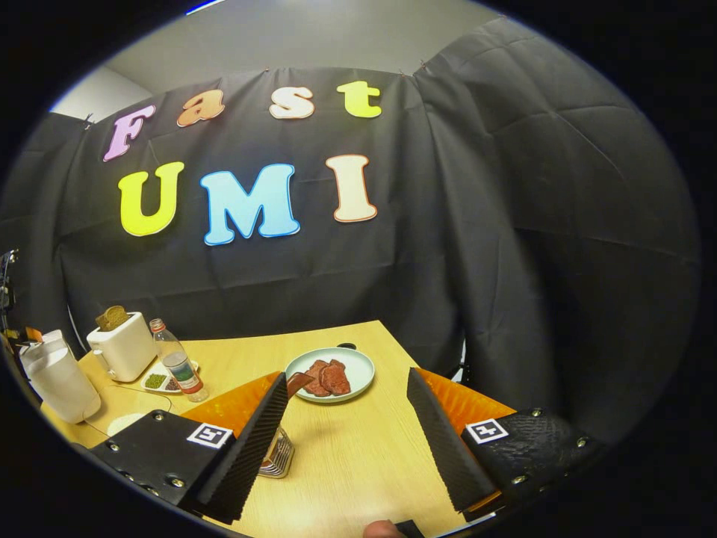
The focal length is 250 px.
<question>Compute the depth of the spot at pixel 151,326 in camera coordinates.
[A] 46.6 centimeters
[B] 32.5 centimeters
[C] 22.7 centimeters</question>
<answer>[B] 32.5 centimeters</answer>
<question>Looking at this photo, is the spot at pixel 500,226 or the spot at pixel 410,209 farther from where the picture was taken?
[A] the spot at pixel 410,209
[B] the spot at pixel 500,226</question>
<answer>[A] the spot at pixel 410,209</answer>
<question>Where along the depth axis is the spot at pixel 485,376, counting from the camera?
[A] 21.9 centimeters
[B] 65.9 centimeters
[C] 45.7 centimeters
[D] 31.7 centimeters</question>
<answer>[B] 65.9 centimeters</answer>
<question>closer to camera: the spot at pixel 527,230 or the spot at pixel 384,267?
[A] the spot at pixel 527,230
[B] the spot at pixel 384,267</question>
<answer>[A] the spot at pixel 527,230</answer>
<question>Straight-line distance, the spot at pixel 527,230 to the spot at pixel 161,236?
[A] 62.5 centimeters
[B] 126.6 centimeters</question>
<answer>[B] 126.6 centimeters</answer>
